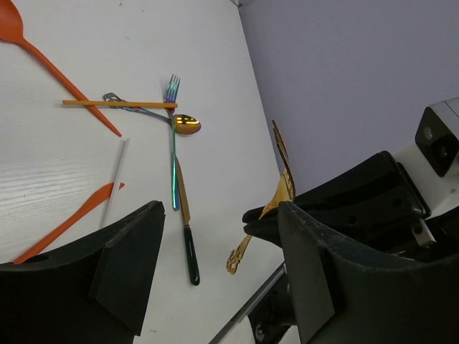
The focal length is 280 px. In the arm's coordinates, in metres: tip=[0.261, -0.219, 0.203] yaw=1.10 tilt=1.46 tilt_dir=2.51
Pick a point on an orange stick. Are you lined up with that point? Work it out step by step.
Orange stick: pixel (102, 193)
Where the gripper would land, going straight down: (41, 252)
Offset right in the picture ~ 0.042 m
Offset up in the picture ~ 0.071 m
Picture right, in the arm's axes = (cos(yaw), sin(yaw)) = (cos(1.10), sin(1.10)) = (0.454, 0.891)
Picture up, in the arm's axes = (-sin(yaw), cos(yaw)) = (-0.891, 0.454)
Move = offset right * picture right + offset up * picture up = 0.042 * (0.454, 0.891) + 0.071 * (-0.891, 0.454) = (-0.044, 0.070) m
New position = tip + move = (0.261, -0.219) + (-0.044, 0.070) = (0.217, -0.149) m
Distance to move = sqrt((-0.044)**2 + 0.070**2) = 0.083 m
Lined up (within 0.02 m)? 0.083 >= 0.02, so no
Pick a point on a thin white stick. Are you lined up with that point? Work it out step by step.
Thin white stick: pixel (125, 143)
Where the gripper would land, going straight down: (41, 252)
Offset right in the picture ~ 0.054 m
Offset up in the picture ~ 0.142 m
Picture right, in the arm's axes = (cos(yaw), sin(yaw)) = (cos(1.10), sin(1.10)) = (0.454, 0.891)
Picture up, in the arm's axes = (-sin(yaw), cos(yaw)) = (-0.891, 0.454)
Move = offset right * picture right + offset up * picture up = 0.054 * (0.454, 0.891) + 0.142 * (-0.891, 0.454) = (-0.102, 0.113) m
New position = tip + move = (0.261, -0.219) + (-0.102, 0.113) = (0.159, -0.106) m
Distance to move = sqrt((-0.102)**2 + 0.113**2) = 0.152 m
Lined up (within 0.02 m)? 0.152 >= 0.02, so no
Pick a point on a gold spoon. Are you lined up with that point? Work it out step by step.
Gold spoon: pixel (187, 125)
Where the gripper would land, going straight down: (41, 252)
Offset right in the picture ~ 0.142 m
Offset up in the picture ~ 0.221 m
Picture right, in the arm's axes = (cos(yaw), sin(yaw)) = (cos(1.10), sin(1.10)) = (0.454, 0.891)
Picture up, in the arm's axes = (-sin(yaw), cos(yaw)) = (-0.891, 0.454)
Move = offset right * picture right + offset up * picture up = 0.142 * (0.454, 0.891) + 0.221 * (-0.891, 0.454) = (-0.132, 0.227) m
New position = tip + move = (0.261, -0.219) + (-0.132, 0.227) = (0.129, 0.008) m
Distance to move = sqrt((-0.132)**2 + 0.227**2) = 0.263 m
Lined up (within 0.02 m)? 0.263 >= 0.02, so no
